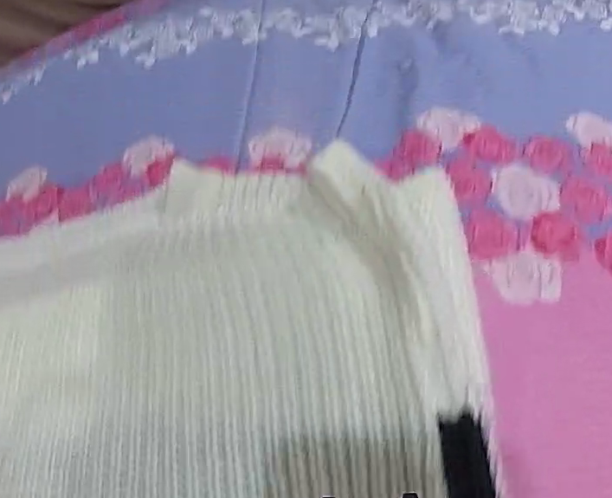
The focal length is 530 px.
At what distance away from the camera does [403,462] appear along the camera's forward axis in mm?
152

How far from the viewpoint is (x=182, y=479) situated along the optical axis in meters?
0.168

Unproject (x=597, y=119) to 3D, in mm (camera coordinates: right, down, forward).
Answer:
(177, -91, 299)

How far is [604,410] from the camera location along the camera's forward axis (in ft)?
0.625

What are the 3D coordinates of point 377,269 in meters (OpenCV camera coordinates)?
(0.028, 0.008, 0.209)

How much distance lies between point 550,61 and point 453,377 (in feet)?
0.902

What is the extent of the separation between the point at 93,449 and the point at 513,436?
164 millimetres

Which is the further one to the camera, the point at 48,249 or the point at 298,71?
the point at 298,71

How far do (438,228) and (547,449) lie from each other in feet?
0.328

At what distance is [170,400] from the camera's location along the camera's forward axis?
0.618 ft

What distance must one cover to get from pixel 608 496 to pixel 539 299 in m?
0.095

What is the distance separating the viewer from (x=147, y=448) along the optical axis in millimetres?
178

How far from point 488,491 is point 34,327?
7.95 inches

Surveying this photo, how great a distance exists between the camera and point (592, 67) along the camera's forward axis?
1.085 ft

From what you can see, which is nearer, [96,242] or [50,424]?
[50,424]

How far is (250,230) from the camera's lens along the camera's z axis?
0.247 m

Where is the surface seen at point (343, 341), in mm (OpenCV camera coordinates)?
(13, 33, 190)

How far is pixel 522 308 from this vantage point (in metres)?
0.228

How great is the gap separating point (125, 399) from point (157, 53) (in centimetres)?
31.4

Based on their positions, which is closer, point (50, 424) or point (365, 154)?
point (50, 424)

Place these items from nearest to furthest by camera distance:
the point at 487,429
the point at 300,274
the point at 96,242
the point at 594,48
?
the point at 487,429, the point at 300,274, the point at 96,242, the point at 594,48

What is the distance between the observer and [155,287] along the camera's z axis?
0.749 feet

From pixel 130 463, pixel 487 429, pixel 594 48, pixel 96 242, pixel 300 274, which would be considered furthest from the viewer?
pixel 594 48
